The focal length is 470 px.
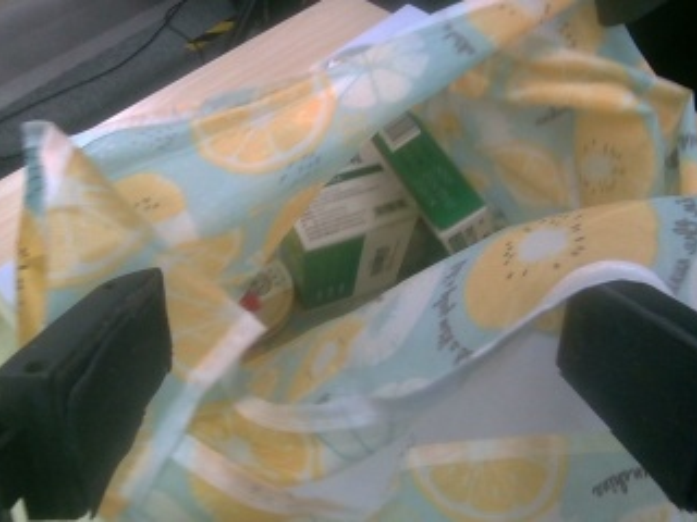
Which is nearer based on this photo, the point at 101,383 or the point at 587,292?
the point at 101,383

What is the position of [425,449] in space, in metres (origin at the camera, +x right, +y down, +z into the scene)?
(0.018, 0.045, 0.113)

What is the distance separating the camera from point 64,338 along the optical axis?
0.207 feet

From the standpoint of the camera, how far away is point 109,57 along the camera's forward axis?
147.3 centimetres

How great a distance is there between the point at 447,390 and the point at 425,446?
0.059 ft

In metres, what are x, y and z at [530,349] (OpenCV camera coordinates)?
(0.038, 0.019, 0.102)

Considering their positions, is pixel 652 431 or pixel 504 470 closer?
pixel 652 431

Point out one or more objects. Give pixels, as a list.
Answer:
- loose white strap (314,416)

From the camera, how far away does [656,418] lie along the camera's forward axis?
75 mm

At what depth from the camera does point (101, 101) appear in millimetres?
1369

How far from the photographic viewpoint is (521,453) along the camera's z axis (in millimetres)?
110

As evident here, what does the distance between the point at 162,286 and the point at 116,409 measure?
0.080ft

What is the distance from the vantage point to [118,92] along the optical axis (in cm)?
139.8

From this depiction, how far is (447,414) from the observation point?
109 millimetres

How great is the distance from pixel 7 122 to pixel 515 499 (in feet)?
5.248

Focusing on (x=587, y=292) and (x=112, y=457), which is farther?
(x=587, y=292)

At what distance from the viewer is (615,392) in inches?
3.26

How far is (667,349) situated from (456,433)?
0.053 metres
